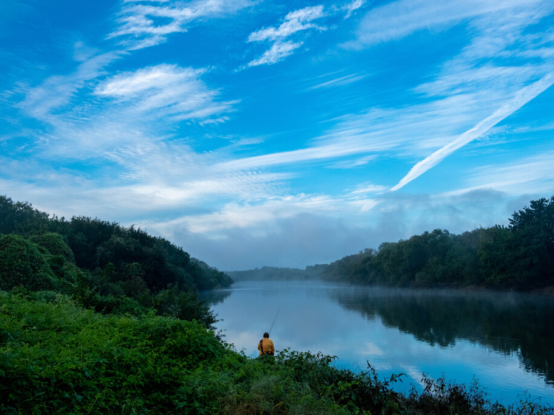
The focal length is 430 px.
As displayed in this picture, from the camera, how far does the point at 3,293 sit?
1135 centimetres

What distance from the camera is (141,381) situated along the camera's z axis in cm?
727

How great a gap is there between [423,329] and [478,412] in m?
23.0

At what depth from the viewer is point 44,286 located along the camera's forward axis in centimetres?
1906

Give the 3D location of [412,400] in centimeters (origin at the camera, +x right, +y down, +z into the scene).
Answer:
(336, 479, 1049)

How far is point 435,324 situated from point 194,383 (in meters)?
30.1

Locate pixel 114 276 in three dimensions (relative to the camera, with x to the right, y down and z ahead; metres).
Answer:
(-14.74, 6.28, 39.28)

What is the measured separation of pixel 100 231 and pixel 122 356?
4968 centimetres

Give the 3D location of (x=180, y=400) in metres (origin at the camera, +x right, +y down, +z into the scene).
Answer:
(-1.60, 3.19, 7.13)

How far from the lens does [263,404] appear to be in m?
6.55

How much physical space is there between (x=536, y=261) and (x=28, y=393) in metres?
63.4

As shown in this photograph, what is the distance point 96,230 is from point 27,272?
1438 inches

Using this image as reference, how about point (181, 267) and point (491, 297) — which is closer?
point (491, 297)

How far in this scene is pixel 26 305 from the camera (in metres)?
9.29

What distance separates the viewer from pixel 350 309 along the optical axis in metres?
47.3

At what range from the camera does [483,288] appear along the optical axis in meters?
68.0

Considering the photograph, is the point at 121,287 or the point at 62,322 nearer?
the point at 62,322

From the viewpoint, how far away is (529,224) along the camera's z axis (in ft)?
199

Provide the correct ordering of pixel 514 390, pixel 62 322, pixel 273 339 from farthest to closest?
pixel 273 339
pixel 514 390
pixel 62 322

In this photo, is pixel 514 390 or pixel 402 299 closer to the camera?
pixel 514 390

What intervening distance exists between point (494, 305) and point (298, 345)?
29.3m

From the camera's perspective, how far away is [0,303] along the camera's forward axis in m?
8.94

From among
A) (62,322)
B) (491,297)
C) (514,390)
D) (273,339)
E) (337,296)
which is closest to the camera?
(62,322)
